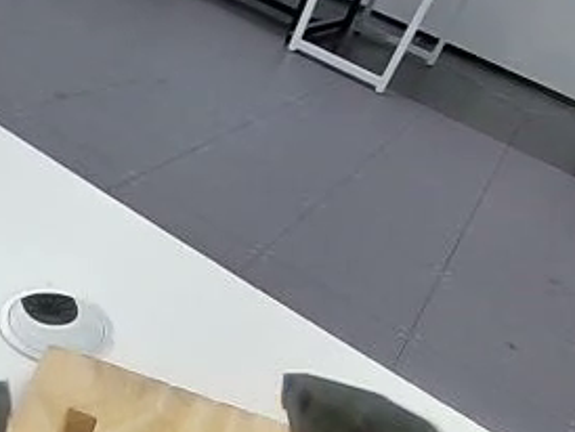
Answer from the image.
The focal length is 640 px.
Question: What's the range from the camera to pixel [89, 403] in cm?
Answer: 21.6cm

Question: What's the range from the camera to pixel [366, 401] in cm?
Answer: 8.2cm

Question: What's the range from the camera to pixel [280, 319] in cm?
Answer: 32.5cm

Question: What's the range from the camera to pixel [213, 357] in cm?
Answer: 28.0cm

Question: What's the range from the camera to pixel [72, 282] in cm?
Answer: 28.8cm

